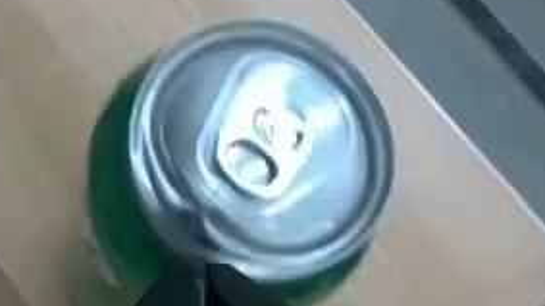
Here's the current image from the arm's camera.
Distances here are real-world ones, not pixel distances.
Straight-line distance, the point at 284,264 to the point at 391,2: 146.1 cm.
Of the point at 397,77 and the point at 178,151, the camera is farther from the point at 397,77.
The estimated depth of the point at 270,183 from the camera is 12.1 cm.
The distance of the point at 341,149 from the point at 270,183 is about 1.7 cm.
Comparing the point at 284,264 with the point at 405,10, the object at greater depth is the point at 405,10.
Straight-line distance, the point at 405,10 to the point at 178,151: 146.6 cm.
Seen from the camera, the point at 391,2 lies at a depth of 151.0 cm.
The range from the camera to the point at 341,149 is 12.9 cm.
